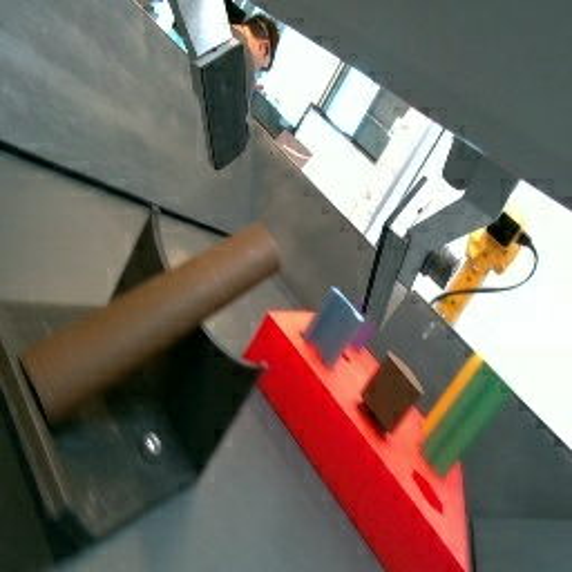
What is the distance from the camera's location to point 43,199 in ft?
1.01

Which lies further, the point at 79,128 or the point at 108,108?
the point at 108,108

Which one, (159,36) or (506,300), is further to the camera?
(506,300)

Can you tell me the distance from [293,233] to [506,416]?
411 mm

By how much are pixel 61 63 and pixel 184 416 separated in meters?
0.33

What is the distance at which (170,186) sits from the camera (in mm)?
495

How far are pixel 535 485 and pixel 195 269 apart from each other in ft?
1.76

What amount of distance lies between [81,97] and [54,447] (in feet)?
1.08

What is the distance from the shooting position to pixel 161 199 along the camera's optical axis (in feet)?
1.56

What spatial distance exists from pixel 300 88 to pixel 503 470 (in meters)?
3.64

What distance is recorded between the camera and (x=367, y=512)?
297 millimetres

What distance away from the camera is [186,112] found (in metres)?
0.54

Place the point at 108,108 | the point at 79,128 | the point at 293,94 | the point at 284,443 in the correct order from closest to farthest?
the point at 284,443 → the point at 79,128 → the point at 108,108 → the point at 293,94

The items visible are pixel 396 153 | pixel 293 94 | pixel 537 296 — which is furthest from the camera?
pixel 293 94

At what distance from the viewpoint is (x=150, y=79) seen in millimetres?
479

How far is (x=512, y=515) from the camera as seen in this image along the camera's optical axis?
485mm

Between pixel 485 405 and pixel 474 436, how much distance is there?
0.03 metres

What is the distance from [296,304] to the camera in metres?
0.62

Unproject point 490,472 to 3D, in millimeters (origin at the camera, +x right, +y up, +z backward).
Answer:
(307, -205, -503)

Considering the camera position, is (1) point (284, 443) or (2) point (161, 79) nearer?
(1) point (284, 443)

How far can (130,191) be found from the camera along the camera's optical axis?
1.412 feet

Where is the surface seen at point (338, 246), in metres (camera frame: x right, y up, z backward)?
(0.108, 0.053, -0.640)

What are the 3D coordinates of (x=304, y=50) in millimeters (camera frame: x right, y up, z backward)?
(272, 1890, -3706)
